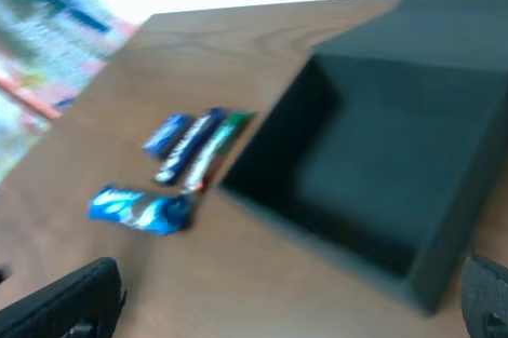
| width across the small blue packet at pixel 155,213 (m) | 0.047 |
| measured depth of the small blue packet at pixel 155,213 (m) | 0.405 |
